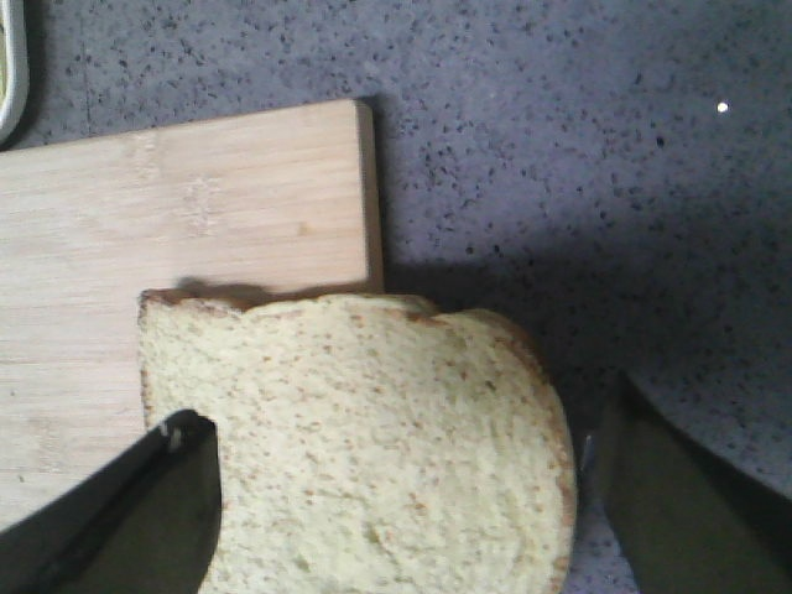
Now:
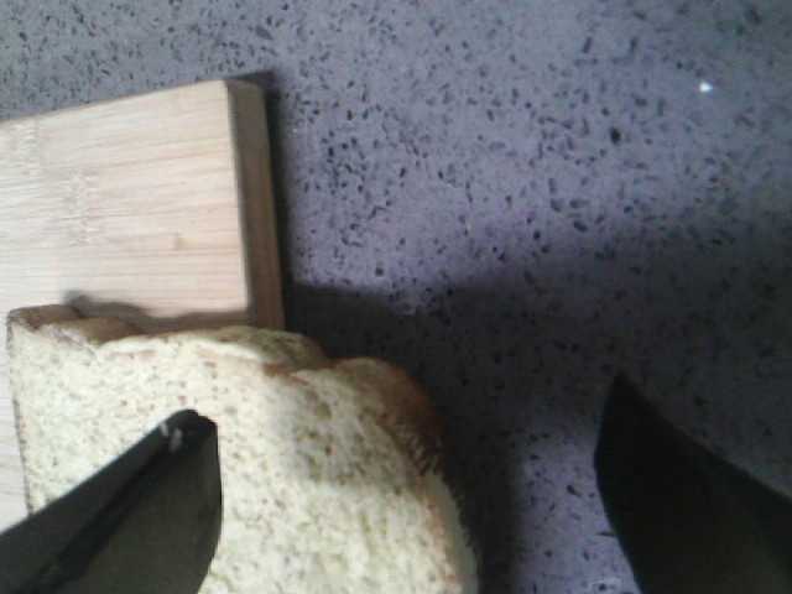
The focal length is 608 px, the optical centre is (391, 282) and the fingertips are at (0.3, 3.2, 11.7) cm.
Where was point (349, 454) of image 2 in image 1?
[483, 375]
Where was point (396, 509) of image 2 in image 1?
[521, 414]
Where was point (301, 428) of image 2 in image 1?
[439, 360]
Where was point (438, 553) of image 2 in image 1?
[557, 444]
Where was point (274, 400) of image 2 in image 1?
[415, 340]
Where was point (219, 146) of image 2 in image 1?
[347, 151]
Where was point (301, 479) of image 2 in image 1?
[437, 401]
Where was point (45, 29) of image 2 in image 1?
[148, 58]
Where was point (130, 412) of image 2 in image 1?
[272, 366]
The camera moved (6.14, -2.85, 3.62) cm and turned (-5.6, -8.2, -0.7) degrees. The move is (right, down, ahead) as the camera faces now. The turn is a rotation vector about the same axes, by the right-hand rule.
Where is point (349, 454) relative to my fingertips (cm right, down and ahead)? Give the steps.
Same point in image 1: (483, 375)
Lens distortion: small
Without the rotation = (483, 375) rotated by (5.6, 8.2, 0.7) degrees = (572, 318)
Disparity in x = 572 - 349 = 223 px
Pixels from centre = 572 - 391 = 181 px
Depth = (focal length * move right - pixels from centre * move ahead) / disparity = (608 * 6.14 - 181 * 3.62) / 223 = (3733.12 - 655.22) / 223 = 3077.9 / 223 = 13.8 cm
Right of the camera = (x - centre x) * depth / focal length = (349 - 391) * 13.8 / 608 = -1.0 cm
Down from the camera = (y - centre y) * depth / focal length = (454 - 282) * 13.8 / 608 = 3.9 cm
From the fingertips = (right, down, depth) - fingertips = (-1.0, 3.9, 13.8) - (0.3, 3.2, 11.7) = (-1.3, 0.7, 2.1) cm
Would the fingertips close on that exact spot? no
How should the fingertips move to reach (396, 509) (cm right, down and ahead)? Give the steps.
Same point in image 1: (521, 414)
Lens distortion: small
Without the rotation = (521, 414) rotated by (5.6, 8.2, 0.7) degrees = (611, 359)
Disparity in x = 611 - 396 = 215 px
Pixels from centre = 611 - 391 = 220 px
Depth = (focal length * move right - pixels from centre * move ahead) / disparity = (608 * 6.14 - 220 * 3.62) / 215 = (3733.12 - 796.4) / 215 = 2936.72 / 215 = 13.7 cm
Right of the camera = (x - centre x) * depth / focal length = (396 - 391) * 13.7 / 608 = 0.1 cm
Down from the camera = (y - centre y) * depth / focal length = (509 - 282) * 13.7 / 608 = 5.1 cm
From the fingertips = (right, down, depth) - fingertips = (0.1, 5.1, 13.7) - (0.3, 3.2, 11.7) = (-0.2, 1.9, 2.0) cm
Would the fingertips close on that exact spot? no
